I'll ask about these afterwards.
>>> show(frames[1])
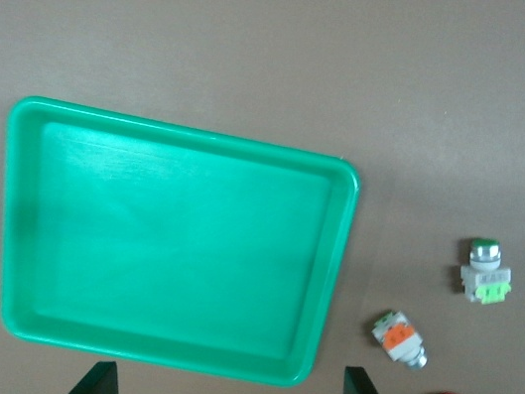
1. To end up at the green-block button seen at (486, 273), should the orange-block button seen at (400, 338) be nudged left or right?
right
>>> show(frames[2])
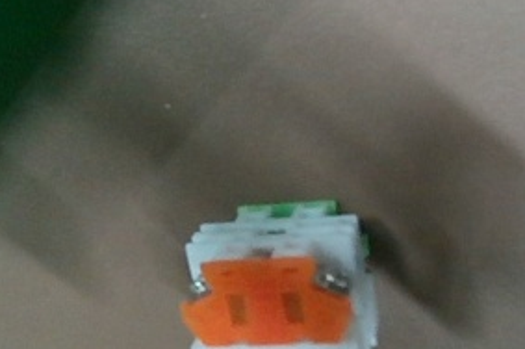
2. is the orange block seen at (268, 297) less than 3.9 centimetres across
yes
